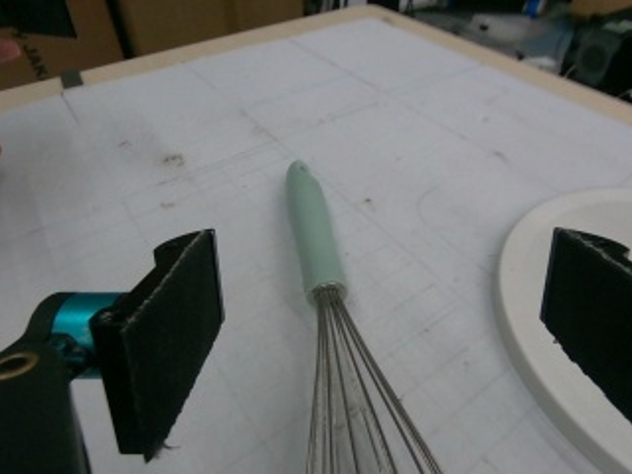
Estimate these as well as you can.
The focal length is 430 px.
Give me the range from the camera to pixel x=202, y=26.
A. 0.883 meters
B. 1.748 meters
B. 1.748 meters
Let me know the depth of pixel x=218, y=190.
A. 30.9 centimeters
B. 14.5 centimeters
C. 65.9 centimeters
A. 30.9 centimeters
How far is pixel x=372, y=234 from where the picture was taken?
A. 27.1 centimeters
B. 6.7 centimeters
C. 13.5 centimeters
A. 27.1 centimeters
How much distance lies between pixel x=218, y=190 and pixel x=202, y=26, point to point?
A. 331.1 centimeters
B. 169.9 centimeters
B. 169.9 centimeters
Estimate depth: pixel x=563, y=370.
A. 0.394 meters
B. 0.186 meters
B. 0.186 meters
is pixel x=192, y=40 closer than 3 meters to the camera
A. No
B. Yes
B. Yes
